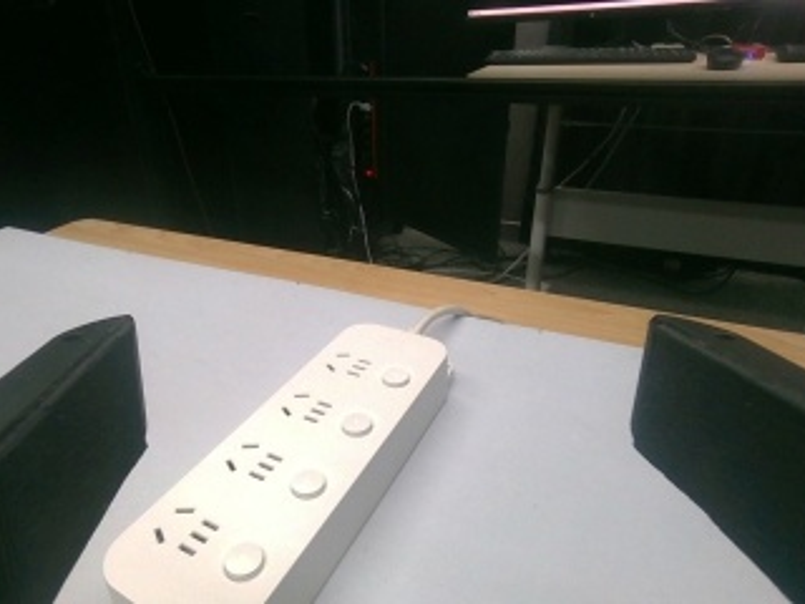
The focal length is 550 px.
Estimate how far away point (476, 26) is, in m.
1.618
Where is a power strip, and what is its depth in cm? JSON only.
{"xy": [293, 474], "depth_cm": 23.5}
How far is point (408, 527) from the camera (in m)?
0.245
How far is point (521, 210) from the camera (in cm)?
203.1
